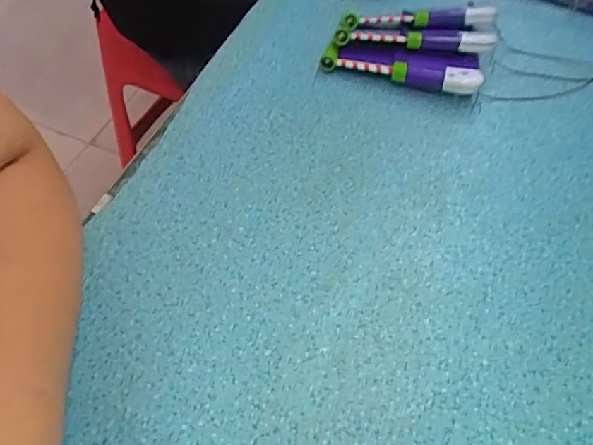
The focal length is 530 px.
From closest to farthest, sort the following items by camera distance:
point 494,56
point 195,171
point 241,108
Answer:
point 195,171 → point 241,108 → point 494,56

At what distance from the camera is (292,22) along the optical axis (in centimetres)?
47.6

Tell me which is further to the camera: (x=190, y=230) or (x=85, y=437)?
(x=190, y=230)

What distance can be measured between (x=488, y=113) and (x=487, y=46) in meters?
0.070

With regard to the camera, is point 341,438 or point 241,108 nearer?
point 341,438

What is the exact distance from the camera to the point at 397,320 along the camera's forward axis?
300 mm

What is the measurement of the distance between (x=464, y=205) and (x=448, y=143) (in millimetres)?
59

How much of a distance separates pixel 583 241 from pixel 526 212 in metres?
0.038

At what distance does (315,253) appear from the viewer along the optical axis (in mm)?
325

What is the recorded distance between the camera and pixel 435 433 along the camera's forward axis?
10.39 inches

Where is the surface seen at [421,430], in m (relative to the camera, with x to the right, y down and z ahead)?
(0.062, 0.103, 0.265)

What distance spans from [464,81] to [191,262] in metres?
0.254

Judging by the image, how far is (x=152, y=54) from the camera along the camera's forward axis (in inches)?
29.48

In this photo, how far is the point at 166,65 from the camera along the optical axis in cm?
75.8

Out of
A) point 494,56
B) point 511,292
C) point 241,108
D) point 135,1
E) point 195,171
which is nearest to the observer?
point 511,292

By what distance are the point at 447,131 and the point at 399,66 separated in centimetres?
6.7

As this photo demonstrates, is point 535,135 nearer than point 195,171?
No

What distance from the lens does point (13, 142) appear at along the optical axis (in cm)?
27.3

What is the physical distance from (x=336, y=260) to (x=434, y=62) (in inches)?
8.03

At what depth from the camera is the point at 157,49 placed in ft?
2.416

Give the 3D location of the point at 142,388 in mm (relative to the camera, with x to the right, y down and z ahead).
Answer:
(-79, 85, 274)

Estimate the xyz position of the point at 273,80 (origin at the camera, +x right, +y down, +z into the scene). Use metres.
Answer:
(-0.018, -0.112, 0.424)

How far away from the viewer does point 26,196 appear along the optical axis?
0.870 ft
